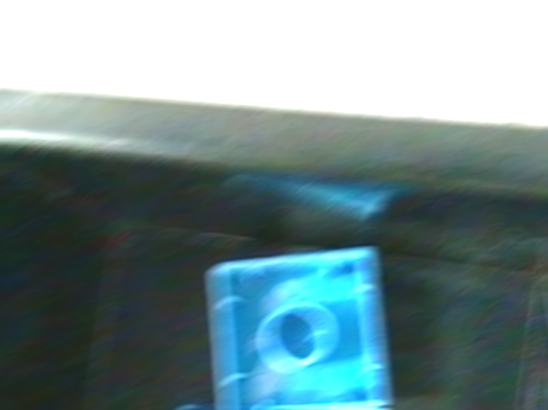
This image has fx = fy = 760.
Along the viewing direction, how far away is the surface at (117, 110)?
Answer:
110 mm
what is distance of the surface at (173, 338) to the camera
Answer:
179 mm
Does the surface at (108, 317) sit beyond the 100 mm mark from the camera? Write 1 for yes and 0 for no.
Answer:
1
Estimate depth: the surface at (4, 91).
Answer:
113 mm
